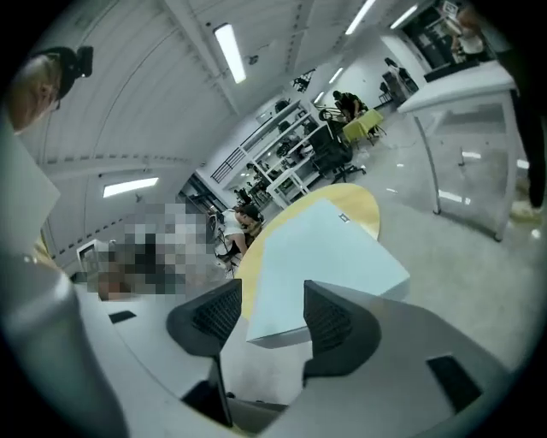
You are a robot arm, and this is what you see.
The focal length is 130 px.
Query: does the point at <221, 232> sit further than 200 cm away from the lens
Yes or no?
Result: no
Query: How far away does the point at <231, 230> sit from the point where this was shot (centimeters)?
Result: 154 cm
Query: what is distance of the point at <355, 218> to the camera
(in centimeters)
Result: 31 cm
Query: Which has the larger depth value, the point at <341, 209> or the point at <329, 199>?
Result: the point at <329, 199>
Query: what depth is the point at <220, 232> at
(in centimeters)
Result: 152 cm
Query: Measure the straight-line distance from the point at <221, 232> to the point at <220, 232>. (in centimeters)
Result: 1 cm
